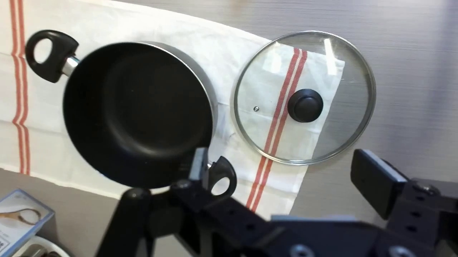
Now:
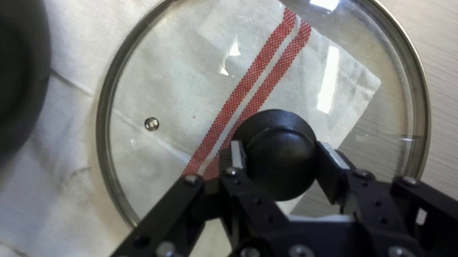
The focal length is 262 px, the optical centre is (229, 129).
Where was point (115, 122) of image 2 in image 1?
[240, 112]
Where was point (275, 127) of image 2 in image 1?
[302, 96]
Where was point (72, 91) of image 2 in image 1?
[221, 105]
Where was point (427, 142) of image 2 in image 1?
[373, 81]
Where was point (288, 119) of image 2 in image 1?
[307, 91]
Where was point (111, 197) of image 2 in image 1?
[246, 141]
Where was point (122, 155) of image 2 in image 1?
[246, 124]
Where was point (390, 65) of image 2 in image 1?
[347, 54]
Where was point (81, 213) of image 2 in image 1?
[236, 151]
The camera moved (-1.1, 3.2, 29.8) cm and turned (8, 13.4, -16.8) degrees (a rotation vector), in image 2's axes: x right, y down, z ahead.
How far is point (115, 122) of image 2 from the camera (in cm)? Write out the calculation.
Same point in image 1: (240, 112)
Lens distortion: small
With the camera's turn undone = (240, 112) rotated by (-8, -13.4, 16.8) degrees = (178, 143)
Shift in x = 178 - 115 = 63 px
Pixels from centre = 178 - 229 = -51 px
Depth = (focal length * move right - pixels from centre * move ahead) / shift = (262 * (-1.1) - (-51) * 29.8) / 63 = (-288.2 - (-1519.8)) / 63 = 1231.6 / 63 = 19.5 cm
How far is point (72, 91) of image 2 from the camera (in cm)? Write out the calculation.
Same point in image 1: (221, 105)
Lens distortion: small
With the camera's turn undone = (221, 105) rotated by (-8, -13.4, 16.8) degrees = (161, 131)
Shift in x = 161 - 72 = 89 px
Pixels from centre = 161 - 229 = -68 px
Depth = (focal length * move right - pixels from centre * move ahead) / shift = (262 * (-1.1) - (-68) * 29.8) / 89 = (-288.2 - (-2026.4)) / 89 = 1738.2 / 89 = 19.5 cm
